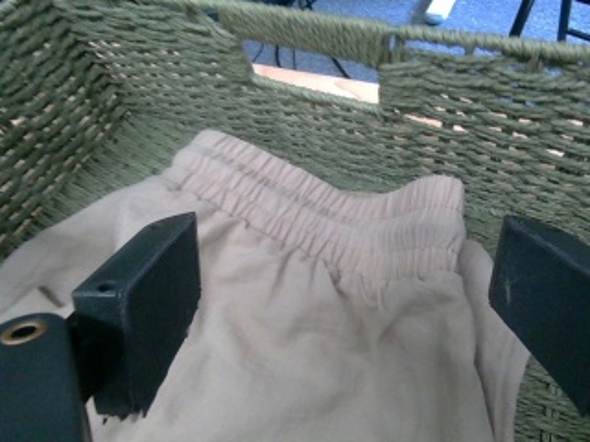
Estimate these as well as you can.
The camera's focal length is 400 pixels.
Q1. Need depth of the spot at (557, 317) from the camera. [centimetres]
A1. 7.6 centimetres from the camera.

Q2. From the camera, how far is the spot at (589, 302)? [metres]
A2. It's about 0.069 metres away.

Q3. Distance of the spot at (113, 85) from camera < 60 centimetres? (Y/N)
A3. Y

